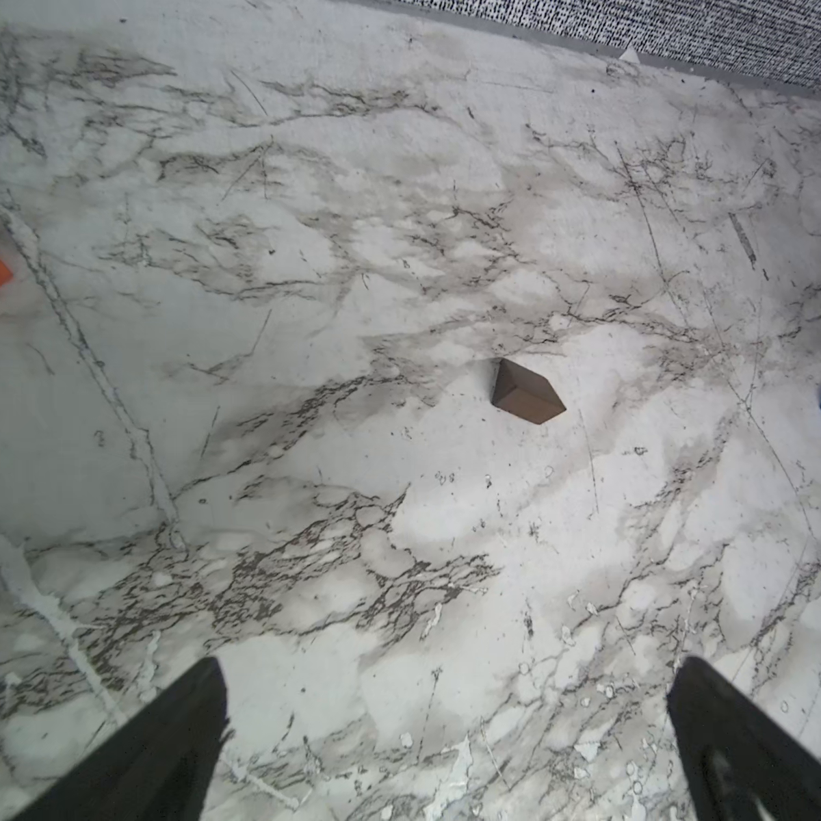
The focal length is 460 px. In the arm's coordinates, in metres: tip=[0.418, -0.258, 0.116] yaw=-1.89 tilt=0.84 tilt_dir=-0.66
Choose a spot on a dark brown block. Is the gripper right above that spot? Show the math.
Dark brown block: at (527, 402)
Going straight down, the gripper lands at: (352, 633)
Offset right in the picture: about 0.077 m
Offset up in the picture: about 0.098 m
Picture right, in the arm's axes = (cos(yaw), sin(yaw)) = (cos(-1.89), sin(-1.89)) = (-0.314, -0.949)
Picture up, in the arm's axes = (-sin(yaw), cos(yaw)) = (0.949, -0.314)
Move = offset right * picture right + offset up * picture up = 0.077 * (-0.314, -0.949) + 0.098 * (0.949, -0.314) = (0.069, -0.104) m
Target = tip + move = (0.418, -0.258) + (0.069, -0.104) = (0.487, -0.362) m
Distance to move = sqrt(0.069^2 + (-0.104)^2) = 0.125 m
Lined up (within 0.02 m)? 0.125 >= 0.02, so no
